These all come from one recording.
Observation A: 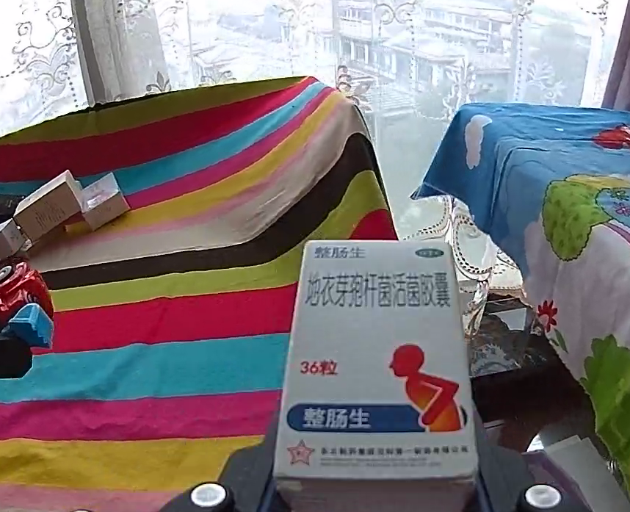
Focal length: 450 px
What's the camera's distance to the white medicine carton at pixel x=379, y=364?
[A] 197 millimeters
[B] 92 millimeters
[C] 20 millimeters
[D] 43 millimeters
[B] 92 millimeters
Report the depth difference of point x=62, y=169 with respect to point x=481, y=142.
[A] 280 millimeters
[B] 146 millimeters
[B] 146 millimeters
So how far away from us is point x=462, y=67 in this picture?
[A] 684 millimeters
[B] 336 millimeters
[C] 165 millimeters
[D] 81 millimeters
[A] 684 millimeters
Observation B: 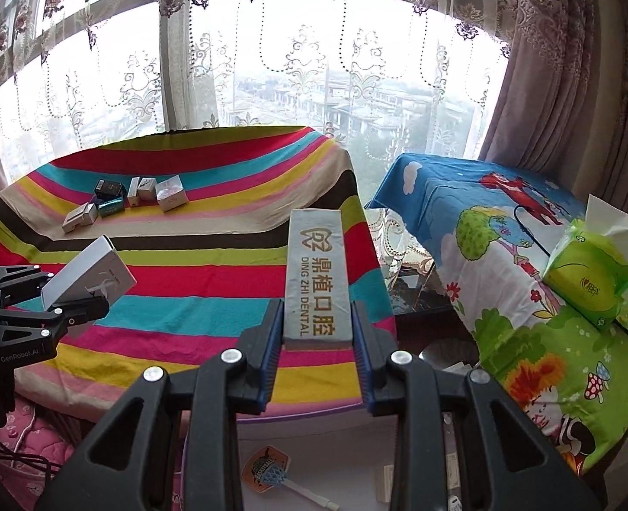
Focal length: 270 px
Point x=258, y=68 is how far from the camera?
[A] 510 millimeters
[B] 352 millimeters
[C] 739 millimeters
[A] 510 millimeters
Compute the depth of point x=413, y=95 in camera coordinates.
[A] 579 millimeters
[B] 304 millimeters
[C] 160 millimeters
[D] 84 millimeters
[A] 579 millimeters
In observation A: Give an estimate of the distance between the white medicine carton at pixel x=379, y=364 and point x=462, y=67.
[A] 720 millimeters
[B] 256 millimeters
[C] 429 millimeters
[A] 720 millimeters
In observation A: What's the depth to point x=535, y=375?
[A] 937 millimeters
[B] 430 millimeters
[A] 937 millimeters
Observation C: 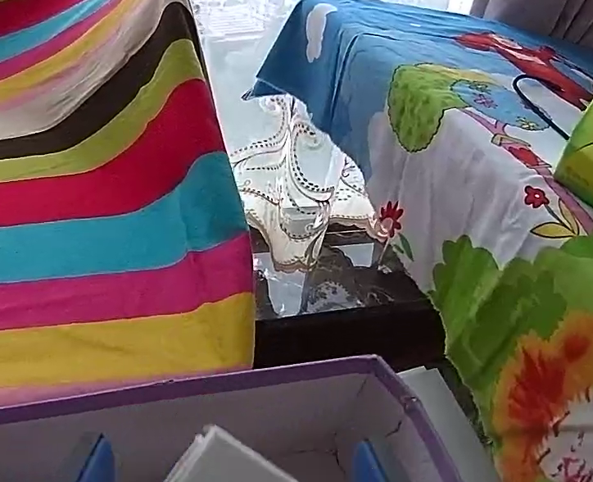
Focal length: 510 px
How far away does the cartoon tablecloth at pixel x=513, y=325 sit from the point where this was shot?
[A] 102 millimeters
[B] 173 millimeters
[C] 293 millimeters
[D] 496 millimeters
[C] 293 millimeters
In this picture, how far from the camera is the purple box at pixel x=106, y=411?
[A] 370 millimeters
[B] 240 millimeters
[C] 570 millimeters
[B] 240 millimeters
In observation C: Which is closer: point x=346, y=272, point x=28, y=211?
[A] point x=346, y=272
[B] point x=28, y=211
[B] point x=28, y=211
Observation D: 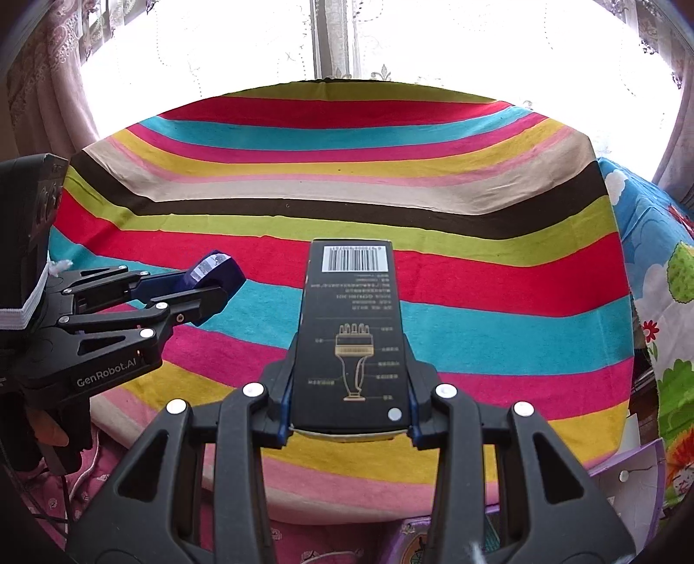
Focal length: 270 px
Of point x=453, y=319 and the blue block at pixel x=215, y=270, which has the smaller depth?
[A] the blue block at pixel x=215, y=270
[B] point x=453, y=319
[A] the blue block at pixel x=215, y=270
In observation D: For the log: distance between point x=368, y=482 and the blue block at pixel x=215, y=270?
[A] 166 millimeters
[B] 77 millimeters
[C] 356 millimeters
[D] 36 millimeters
[A] 166 millimeters
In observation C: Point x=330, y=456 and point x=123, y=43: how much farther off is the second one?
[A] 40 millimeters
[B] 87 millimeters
[B] 87 millimeters
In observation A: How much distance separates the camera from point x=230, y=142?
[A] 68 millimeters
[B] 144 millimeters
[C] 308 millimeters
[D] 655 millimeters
[D] 655 millimeters
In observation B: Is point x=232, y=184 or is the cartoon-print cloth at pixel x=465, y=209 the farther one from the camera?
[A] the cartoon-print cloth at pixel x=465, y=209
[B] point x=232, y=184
[B] point x=232, y=184
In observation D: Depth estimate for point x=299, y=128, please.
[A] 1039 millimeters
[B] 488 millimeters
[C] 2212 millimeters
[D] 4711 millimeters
[B] 488 millimeters
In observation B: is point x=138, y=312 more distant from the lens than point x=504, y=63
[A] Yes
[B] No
[B] No
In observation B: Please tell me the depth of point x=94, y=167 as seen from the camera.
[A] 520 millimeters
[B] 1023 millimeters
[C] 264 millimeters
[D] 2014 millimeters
[A] 520 millimeters
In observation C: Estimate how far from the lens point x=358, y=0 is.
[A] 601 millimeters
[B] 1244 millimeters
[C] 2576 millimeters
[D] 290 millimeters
[A] 601 millimeters
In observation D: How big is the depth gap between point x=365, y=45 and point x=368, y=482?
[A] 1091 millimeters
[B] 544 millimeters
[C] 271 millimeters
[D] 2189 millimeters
[C] 271 millimeters
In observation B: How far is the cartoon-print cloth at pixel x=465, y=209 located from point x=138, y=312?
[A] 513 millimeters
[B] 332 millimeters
[A] 513 millimeters
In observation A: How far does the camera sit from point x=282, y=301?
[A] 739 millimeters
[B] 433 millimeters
[B] 433 millimeters
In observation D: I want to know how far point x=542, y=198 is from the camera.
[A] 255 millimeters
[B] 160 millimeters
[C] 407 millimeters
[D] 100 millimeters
[A] 255 millimeters
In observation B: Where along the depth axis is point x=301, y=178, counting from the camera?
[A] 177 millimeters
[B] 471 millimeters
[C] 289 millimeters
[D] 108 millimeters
[B] 471 millimeters
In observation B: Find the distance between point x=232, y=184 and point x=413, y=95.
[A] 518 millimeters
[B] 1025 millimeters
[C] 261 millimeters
[A] 518 millimeters
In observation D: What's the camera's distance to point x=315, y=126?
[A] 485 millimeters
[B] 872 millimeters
[A] 485 millimeters
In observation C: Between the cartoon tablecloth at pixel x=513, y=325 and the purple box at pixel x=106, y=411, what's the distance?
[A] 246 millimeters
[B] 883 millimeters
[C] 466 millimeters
[A] 246 millimeters
